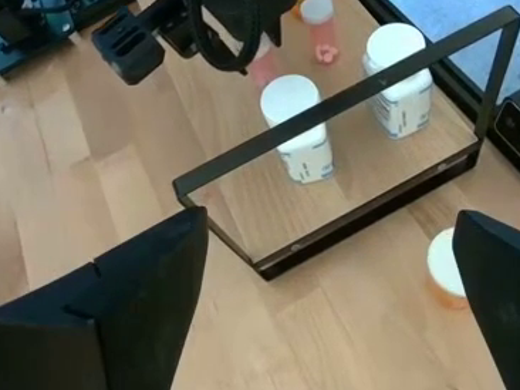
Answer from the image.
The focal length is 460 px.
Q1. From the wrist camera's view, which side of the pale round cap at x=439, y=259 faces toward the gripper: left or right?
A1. Left

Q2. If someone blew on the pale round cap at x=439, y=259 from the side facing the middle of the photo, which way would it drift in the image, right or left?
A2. Right

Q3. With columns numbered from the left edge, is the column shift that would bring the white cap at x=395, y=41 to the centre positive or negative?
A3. Negative

